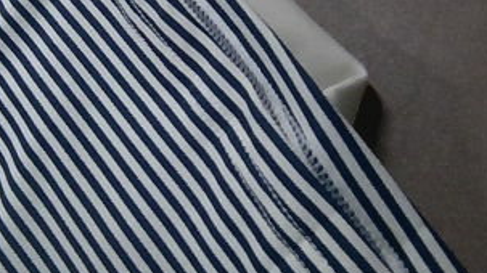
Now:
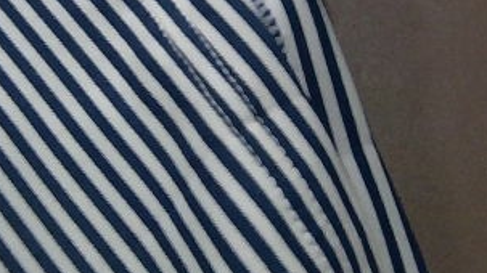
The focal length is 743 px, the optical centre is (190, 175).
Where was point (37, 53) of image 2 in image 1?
[180, 186]
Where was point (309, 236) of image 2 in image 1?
out of view
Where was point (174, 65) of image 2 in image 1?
[276, 177]
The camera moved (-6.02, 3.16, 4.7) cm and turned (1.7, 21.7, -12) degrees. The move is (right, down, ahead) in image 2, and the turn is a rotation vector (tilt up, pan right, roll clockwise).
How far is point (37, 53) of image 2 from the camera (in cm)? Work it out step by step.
Same point in image 1: (180, 186)
Lens distortion: small
With the camera's turn undone = (180, 186) rotated by (-1.7, -21.7, 12) degrees = (-120, 176)
Shift in x = -120 − 37 = -157 px
Pixels from centre = -120 − 190 = -310 px
Depth = (focal length × move right − pixels from centre × move ahead) ÷ shift = (743 × (-6.02) − (-310) × 4.7) ÷ (-157) = (-4472.86 − (-1457)) ÷ (-157) = -3015.86 ÷ (-157) = 19.2 cm
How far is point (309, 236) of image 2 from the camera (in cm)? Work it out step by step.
Same point in image 1: out of view, so can't triangulate
Depth ≈ 16.8 cm
